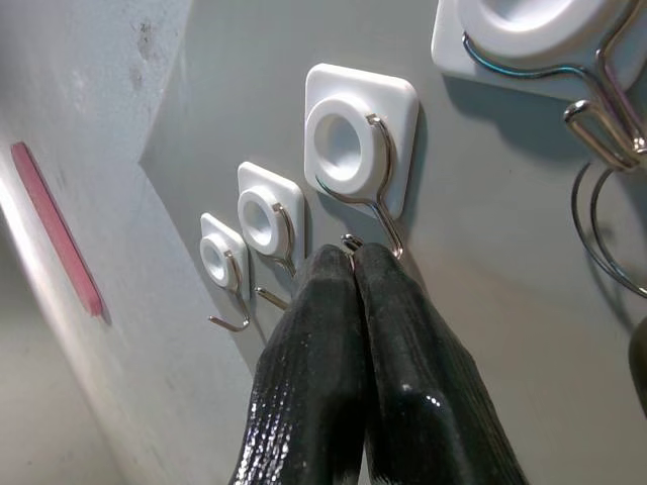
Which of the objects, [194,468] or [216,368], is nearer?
[216,368]

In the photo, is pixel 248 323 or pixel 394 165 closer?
pixel 394 165

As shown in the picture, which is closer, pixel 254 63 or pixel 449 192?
pixel 449 192

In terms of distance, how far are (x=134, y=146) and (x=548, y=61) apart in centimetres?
26.0

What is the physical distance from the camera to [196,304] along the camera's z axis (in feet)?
0.970

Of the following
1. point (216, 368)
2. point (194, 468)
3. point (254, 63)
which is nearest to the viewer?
point (254, 63)

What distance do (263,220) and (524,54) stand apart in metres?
0.119

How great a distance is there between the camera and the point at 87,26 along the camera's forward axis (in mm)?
265

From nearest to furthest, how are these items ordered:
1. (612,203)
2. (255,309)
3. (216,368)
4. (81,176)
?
(612,203)
(255,309)
(216,368)
(81,176)

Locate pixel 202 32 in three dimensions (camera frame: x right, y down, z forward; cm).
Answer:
(-5.1, -8.5, 17.1)

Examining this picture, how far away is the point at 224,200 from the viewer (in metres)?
0.204

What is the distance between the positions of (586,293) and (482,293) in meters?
0.025

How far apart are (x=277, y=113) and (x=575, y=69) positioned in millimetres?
100

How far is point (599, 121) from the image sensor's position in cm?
7.2

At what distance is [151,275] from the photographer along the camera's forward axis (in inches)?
13.87

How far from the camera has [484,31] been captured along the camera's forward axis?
0.264ft

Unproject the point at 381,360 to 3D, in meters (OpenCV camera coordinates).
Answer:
(0.009, 0.019, 0.063)

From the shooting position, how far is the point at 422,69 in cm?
10.2

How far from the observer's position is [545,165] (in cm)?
8.7

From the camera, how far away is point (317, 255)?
0.329 feet

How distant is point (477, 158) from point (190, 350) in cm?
31.2

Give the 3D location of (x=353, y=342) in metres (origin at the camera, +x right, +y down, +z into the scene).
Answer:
(0.004, 0.016, 0.063)
